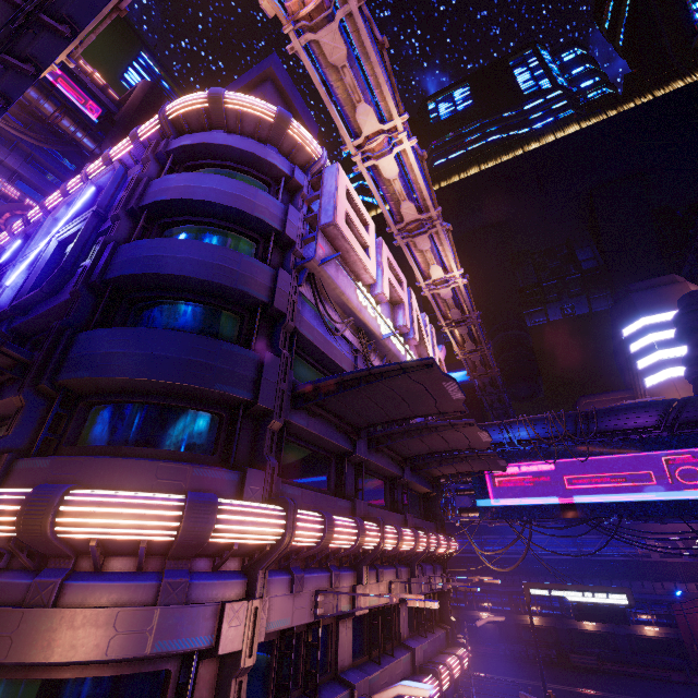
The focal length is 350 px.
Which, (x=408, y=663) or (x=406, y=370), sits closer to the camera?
(x=406, y=370)

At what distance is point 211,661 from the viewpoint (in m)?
6.54

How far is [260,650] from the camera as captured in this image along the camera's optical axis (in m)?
8.05

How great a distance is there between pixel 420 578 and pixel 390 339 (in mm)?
10851

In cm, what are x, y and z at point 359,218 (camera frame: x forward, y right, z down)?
(1471, 44, -549)

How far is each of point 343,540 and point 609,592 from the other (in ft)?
62.3

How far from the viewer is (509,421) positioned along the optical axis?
69.5ft

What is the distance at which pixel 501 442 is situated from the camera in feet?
80.6

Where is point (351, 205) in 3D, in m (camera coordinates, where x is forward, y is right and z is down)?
(14.16, 0.11, -5.82)

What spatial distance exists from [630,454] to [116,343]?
26750 mm

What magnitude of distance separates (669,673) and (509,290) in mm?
62546

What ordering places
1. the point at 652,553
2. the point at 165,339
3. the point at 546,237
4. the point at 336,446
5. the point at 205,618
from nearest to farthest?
1. the point at 205,618
2. the point at 165,339
3. the point at 336,446
4. the point at 652,553
5. the point at 546,237

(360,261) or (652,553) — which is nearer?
(360,261)

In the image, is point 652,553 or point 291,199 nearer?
point 291,199

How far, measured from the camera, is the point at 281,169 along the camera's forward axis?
12.9m

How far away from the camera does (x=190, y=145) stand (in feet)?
40.0

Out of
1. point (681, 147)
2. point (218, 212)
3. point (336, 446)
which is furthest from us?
point (681, 147)

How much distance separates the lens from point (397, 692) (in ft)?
24.5

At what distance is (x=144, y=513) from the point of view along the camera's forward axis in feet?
19.5

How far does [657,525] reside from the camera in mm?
38969

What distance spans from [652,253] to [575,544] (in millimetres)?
58879

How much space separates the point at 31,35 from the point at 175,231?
492 centimetres

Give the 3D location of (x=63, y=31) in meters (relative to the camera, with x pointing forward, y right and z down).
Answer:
(7.56, -6.18, -6.89)
